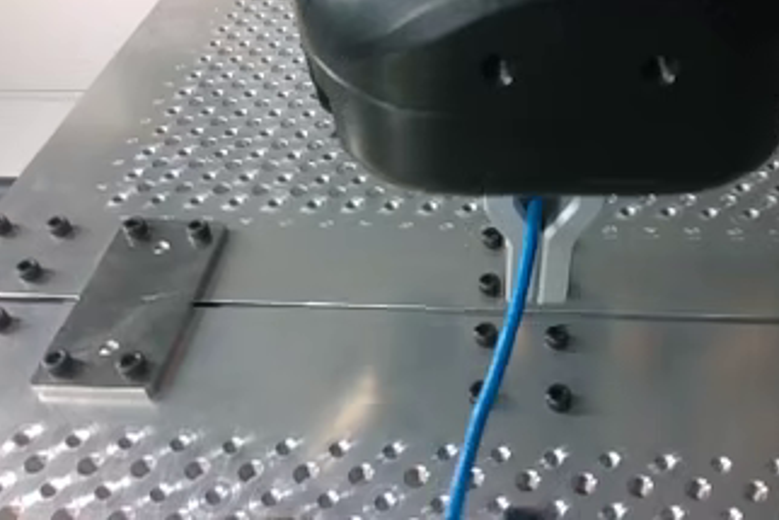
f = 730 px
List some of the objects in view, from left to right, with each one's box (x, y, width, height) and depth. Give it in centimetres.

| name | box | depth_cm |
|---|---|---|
| black bolt | [17, 259, 27, 22] | 33.8 |
| rectangular metal plate | [31, 220, 194, 179] | 31.5 |
| black bolt | [41, 348, 34, 29] | 29.7 |
| black bolt | [46, 215, 27, 22] | 35.8 |
| black bolt | [116, 351, 32, 29] | 29.3 |
| black bolt | [121, 215, 29, 24] | 34.9 |
| black bolt | [186, 220, 27, 24] | 34.7 |
| black bolt | [474, 322, 24, 26] | 30.7 |
| black bolt | [479, 273, 22, 24] | 33.2 |
| black bolt | [481, 227, 22, 22] | 34.8 |
| black bolt | [544, 385, 29, 29] | 28.8 |
| black bolt | [544, 324, 27, 27] | 30.8 |

